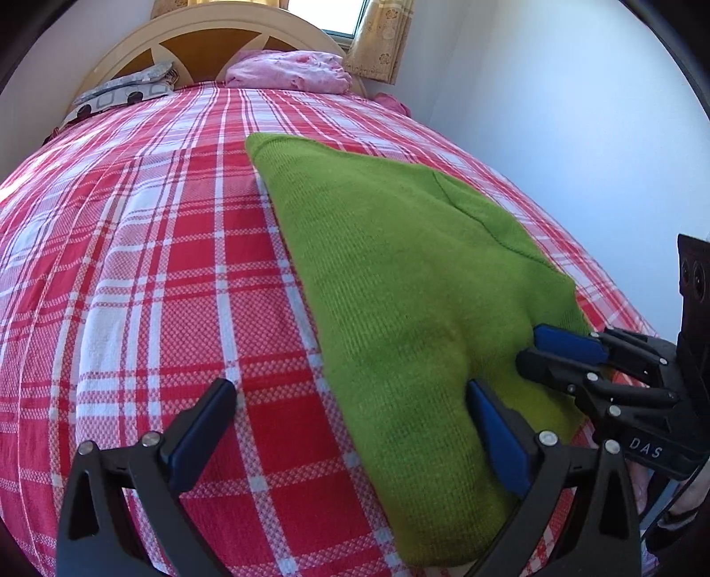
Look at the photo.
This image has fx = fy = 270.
I need to know which is nearer the camera, the spot at pixel (346, 373) or the spot at pixel (115, 277). spot at pixel (346, 373)
Find the depth of the spot at pixel (454, 411). I need it in millimetres. Roughly is fine. 83
how far away is the spot at pixel (346, 330) from the camera in this shot
I need it in millimetres. Roughly is fine. 102
Please determine how far apart the spot at pixel (454, 411) and the spot at pixel (346, 373) are. I need it in millimetres. Roughly is fine. 41
Estimate how far from the lens the spot at pixel (443, 91) is. I need it in millimetres. Roughly is fine. 1451
